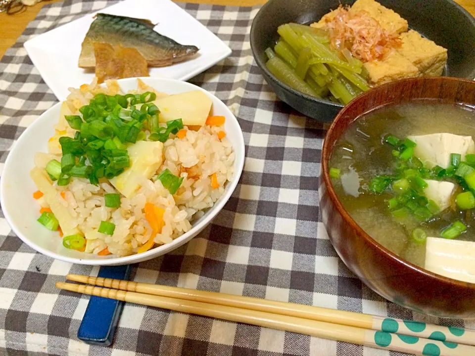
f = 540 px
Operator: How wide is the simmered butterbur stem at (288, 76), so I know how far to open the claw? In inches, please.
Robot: 0.4
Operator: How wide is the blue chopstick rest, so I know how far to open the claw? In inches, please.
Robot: 0.7
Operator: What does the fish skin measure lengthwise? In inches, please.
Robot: 3.4
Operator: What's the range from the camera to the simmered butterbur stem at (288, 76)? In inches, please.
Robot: 13.9
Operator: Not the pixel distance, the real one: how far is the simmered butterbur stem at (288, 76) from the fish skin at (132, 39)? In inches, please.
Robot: 5.3
